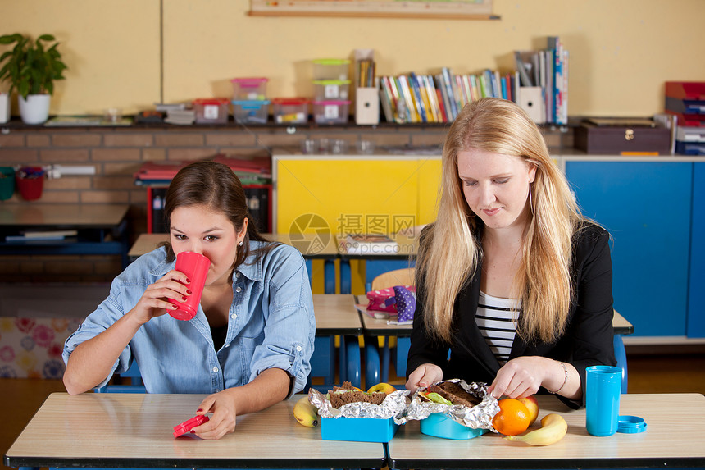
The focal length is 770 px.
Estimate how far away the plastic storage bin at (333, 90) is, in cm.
420.3
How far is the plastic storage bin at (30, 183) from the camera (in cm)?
424.2
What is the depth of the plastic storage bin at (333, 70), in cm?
431.2
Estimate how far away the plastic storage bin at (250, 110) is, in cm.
418.0
